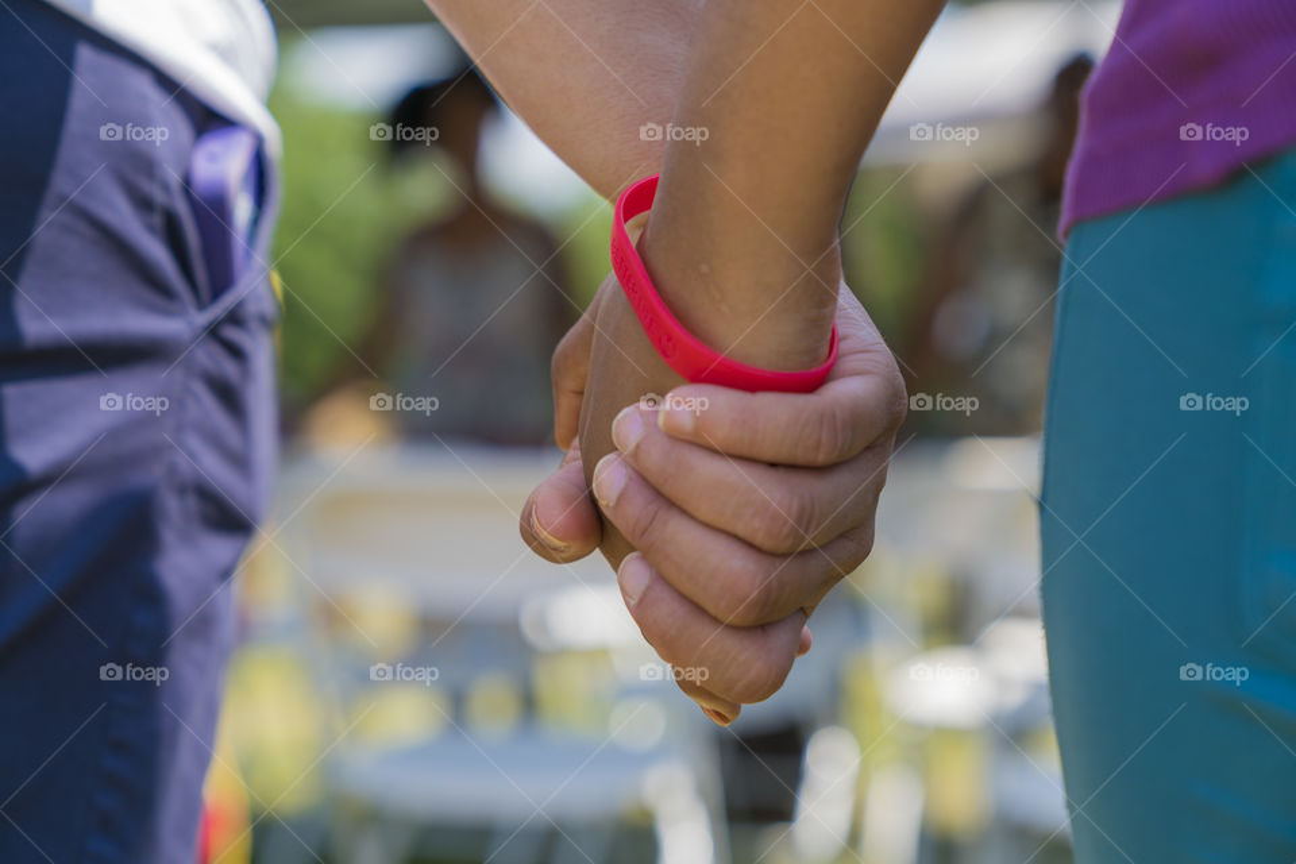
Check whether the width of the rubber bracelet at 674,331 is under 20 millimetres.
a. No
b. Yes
b. Yes
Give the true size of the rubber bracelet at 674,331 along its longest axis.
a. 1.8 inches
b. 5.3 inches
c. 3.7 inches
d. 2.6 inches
d. 2.6 inches
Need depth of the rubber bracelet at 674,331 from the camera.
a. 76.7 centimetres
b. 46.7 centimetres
b. 46.7 centimetres
